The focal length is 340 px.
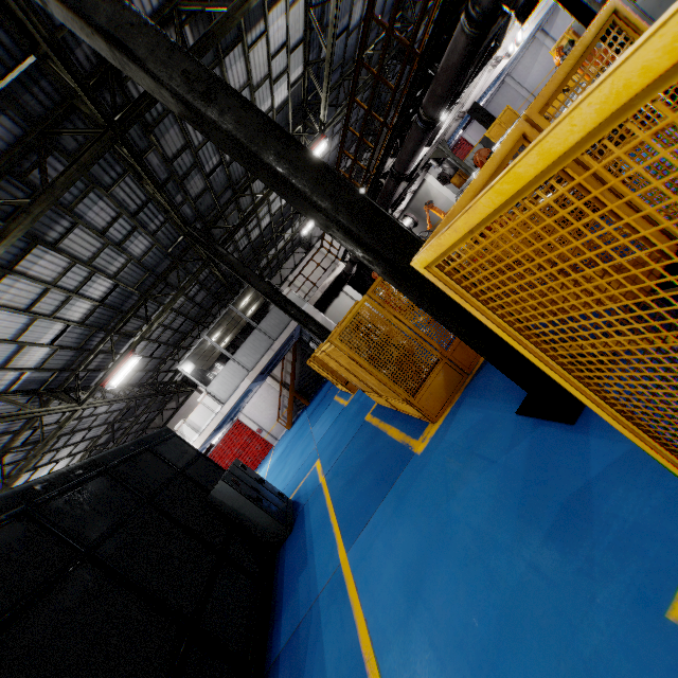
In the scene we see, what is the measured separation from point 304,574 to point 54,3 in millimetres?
8277

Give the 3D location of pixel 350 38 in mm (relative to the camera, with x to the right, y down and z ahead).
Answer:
(468, -12632, 14258)

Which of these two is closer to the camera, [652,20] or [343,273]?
[652,20]

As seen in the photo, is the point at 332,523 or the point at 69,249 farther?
the point at 69,249

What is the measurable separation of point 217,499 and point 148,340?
37.5 feet

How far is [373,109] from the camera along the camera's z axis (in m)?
22.5

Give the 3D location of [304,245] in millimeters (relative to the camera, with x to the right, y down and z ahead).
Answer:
(-3090, -8414, 30422)

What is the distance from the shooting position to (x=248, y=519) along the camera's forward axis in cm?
834

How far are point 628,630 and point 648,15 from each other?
640 inches

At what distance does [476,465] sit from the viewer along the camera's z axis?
158 inches

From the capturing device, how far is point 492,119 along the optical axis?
16344 millimetres

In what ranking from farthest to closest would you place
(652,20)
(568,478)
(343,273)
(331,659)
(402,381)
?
(343,273), (652,20), (402,381), (331,659), (568,478)

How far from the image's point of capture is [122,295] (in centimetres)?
1255

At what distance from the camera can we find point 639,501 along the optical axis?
7.50ft

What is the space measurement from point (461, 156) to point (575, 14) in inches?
1295

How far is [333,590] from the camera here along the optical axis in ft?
16.1

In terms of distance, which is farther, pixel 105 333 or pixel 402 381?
pixel 105 333

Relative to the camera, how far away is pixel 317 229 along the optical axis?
30.7 metres

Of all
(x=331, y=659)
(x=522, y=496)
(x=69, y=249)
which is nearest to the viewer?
(x=522, y=496)

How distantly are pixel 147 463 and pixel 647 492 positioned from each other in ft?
29.6

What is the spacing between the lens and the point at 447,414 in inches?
217

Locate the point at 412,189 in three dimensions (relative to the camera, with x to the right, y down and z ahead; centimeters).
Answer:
(356, -725, 1641)

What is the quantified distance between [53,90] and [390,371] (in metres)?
8.14
